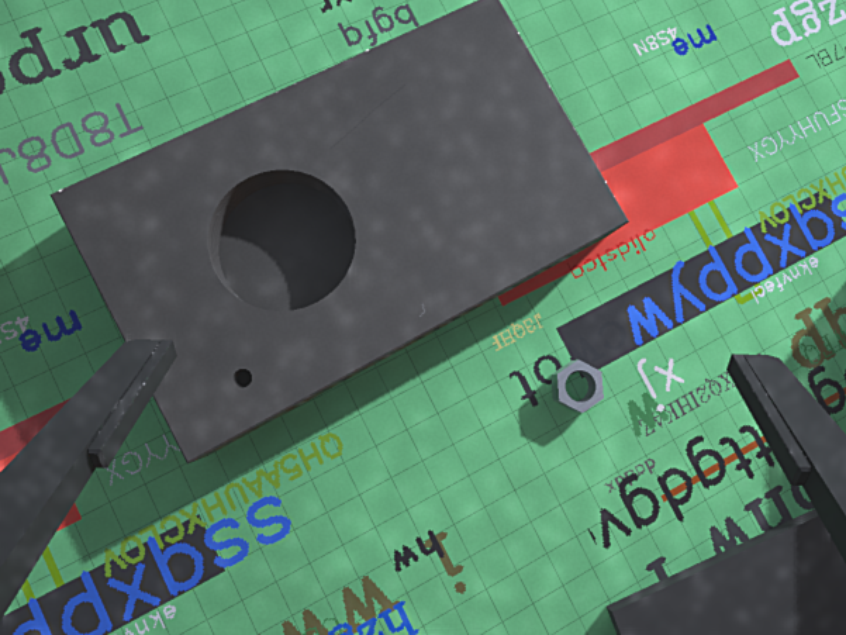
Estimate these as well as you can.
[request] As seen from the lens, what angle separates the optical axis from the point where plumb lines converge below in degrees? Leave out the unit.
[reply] 7
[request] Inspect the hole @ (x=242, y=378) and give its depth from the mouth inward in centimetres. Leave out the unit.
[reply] 0.5
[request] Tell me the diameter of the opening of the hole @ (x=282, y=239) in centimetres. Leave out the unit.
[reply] 3.7
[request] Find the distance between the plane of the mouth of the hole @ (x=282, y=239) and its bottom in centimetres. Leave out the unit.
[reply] 1.1
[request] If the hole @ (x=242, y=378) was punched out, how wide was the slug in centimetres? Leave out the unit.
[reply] 0.5
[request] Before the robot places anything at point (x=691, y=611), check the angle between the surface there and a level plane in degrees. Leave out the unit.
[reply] 0
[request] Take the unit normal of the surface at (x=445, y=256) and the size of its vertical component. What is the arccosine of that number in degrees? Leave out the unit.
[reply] 0
